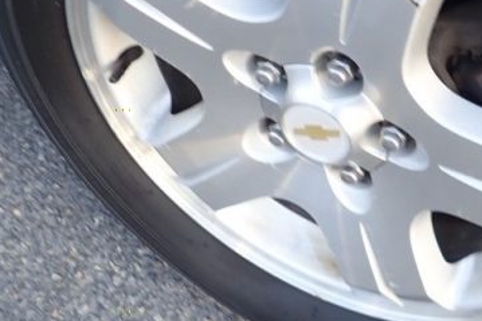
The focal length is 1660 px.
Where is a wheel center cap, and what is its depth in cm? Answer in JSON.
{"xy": [316, 134], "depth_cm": 118.3}
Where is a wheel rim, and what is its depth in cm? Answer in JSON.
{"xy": [339, 100], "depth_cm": 114.5}
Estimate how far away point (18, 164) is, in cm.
146.2
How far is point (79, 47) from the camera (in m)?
1.232
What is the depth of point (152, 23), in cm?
117.9
